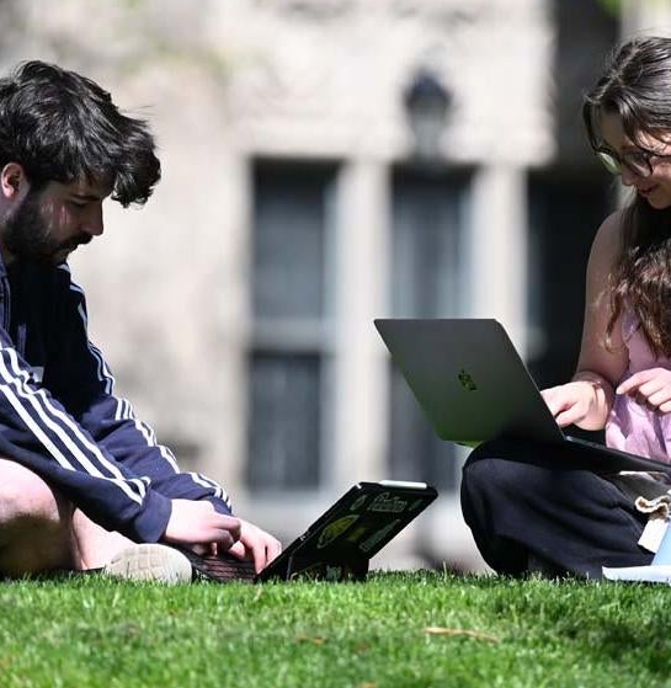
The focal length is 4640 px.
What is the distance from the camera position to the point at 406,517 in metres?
12.3

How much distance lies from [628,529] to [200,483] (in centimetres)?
160

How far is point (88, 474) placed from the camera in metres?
11.8

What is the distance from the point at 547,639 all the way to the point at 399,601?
769mm

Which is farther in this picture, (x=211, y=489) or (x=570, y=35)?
(x=570, y=35)

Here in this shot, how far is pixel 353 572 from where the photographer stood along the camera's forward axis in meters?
12.6

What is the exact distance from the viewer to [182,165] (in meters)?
34.9

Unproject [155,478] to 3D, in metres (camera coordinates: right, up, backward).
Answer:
(-0.51, -0.38, -13.20)

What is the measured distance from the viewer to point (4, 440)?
11.9 metres

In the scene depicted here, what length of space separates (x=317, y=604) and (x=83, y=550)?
102 inches

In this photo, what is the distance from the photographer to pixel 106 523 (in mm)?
11932

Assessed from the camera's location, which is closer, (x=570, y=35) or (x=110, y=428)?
(x=110, y=428)

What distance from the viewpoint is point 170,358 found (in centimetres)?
3478

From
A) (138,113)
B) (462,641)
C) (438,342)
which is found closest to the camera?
(462,641)

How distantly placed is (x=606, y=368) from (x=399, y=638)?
3132 mm

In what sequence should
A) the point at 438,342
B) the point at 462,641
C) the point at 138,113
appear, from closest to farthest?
the point at 462,641 → the point at 438,342 → the point at 138,113

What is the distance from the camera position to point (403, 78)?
35335 millimetres

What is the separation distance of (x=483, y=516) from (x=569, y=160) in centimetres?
2337

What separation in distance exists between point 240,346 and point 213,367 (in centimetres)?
27

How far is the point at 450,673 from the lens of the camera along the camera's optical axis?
368 inches

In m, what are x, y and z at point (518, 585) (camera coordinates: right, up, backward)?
(0.45, -0.59, -11.28)

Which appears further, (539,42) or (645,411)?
(539,42)

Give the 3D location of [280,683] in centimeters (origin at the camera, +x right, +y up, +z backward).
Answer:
(-11, -67, -910)
